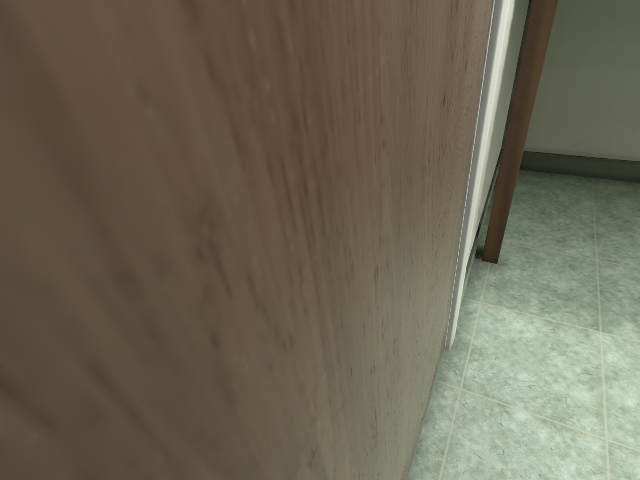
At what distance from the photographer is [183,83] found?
82mm

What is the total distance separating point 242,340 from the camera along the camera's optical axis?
0.123 meters

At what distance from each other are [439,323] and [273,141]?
2.166ft

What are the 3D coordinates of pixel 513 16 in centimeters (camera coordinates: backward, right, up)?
(-79.3, 40.0, 46.2)

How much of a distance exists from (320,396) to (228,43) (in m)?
0.169

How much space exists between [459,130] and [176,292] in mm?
433

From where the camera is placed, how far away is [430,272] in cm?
47.0

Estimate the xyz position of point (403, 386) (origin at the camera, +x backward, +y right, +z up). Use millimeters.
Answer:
(-458, 100, -175)

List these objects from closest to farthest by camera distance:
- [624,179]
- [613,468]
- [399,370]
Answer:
[399,370] → [613,468] → [624,179]

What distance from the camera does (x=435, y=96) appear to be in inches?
11.85

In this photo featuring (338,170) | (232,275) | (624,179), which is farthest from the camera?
(624,179)

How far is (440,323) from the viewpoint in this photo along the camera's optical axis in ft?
2.374

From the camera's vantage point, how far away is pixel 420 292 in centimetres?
43.1

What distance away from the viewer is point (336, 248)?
0.179 metres

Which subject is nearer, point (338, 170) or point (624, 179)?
point (338, 170)

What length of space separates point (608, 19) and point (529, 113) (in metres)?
0.624

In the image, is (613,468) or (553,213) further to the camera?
(553,213)

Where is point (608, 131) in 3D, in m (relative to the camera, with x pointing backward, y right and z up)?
(-1.333, 1.001, 0.376)

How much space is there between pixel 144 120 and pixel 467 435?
89.5cm

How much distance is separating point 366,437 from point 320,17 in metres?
0.314

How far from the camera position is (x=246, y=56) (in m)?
0.098

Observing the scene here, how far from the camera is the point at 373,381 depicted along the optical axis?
306 millimetres

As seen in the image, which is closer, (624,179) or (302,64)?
(302,64)
